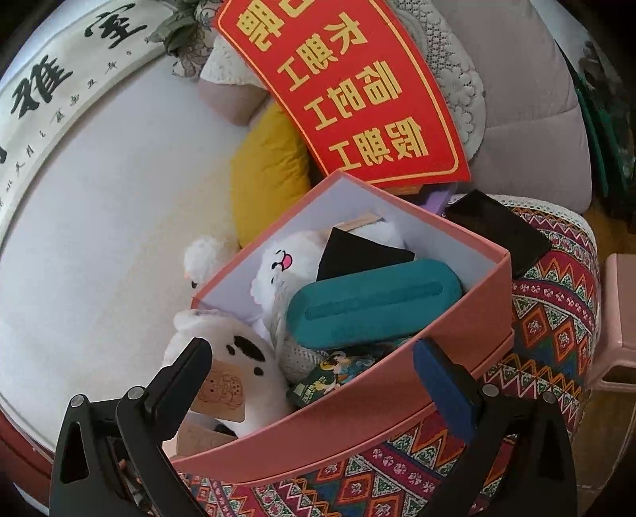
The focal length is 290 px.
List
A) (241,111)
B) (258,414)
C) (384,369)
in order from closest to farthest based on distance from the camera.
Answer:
1. (384,369)
2. (258,414)
3. (241,111)

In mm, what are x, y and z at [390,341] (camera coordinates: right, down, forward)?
(68, 59, 196)

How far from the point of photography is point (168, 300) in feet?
2.268

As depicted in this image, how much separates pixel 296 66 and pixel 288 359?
1.445 ft

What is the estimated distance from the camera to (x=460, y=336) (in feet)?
0.401

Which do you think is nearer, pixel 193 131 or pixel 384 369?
pixel 384 369

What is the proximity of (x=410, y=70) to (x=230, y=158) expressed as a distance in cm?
68.0

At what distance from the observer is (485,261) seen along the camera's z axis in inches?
5.10

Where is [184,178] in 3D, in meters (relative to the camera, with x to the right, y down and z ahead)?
(-0.406, -0.297, 0.682)

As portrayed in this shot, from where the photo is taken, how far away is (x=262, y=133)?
0.499 m

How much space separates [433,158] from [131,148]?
2.735ft

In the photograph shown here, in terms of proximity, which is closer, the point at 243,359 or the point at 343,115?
the point at 243,359

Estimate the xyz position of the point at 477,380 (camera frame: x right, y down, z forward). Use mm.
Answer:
(151, 99, 169)

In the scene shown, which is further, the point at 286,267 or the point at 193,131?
the point at 193,131

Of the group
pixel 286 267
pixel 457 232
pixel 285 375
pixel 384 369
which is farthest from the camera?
pixel 286 267

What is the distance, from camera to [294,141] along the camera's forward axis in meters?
0.481

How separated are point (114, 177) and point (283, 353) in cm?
77.4

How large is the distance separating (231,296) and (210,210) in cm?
44.6

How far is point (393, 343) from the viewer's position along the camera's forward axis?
20.2 cm

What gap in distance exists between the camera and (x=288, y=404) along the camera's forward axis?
193 mm

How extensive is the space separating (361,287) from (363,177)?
281 mm

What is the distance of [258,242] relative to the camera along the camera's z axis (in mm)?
379

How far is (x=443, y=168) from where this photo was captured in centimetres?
29.5
